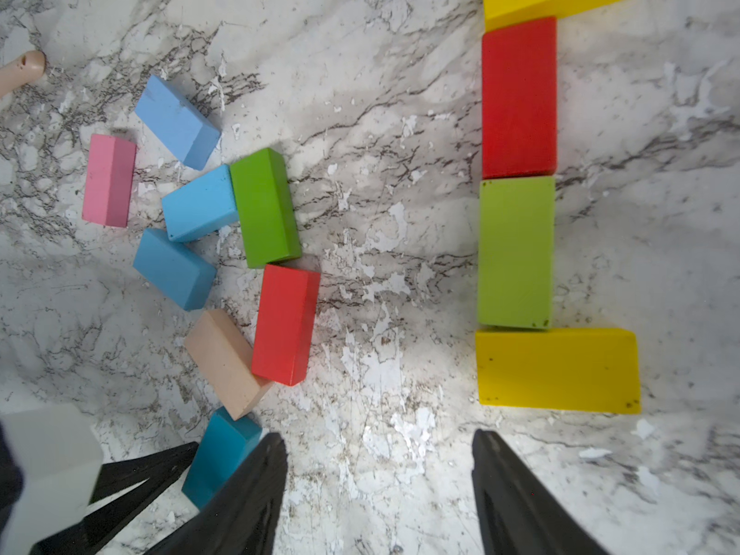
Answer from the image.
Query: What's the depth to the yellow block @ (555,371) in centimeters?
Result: 13.0cm
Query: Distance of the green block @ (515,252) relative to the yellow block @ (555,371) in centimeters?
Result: 4.9cm
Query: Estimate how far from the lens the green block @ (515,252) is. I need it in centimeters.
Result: 13.5cm
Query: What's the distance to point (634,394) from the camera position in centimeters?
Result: 12.0cm
